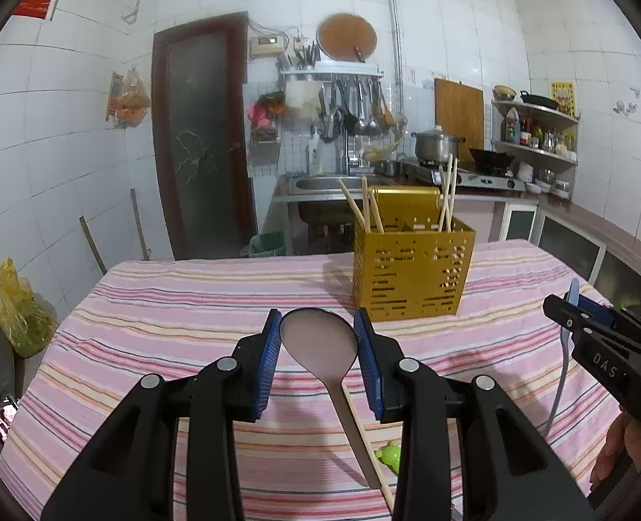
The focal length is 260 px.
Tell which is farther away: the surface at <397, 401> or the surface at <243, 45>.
The surface at <243, 45>
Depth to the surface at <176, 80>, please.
1.15 m
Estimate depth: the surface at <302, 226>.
1.28 m
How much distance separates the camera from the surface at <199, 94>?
1.23 m
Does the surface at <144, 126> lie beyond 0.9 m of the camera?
Yep
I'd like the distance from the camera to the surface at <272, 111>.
1.27 m
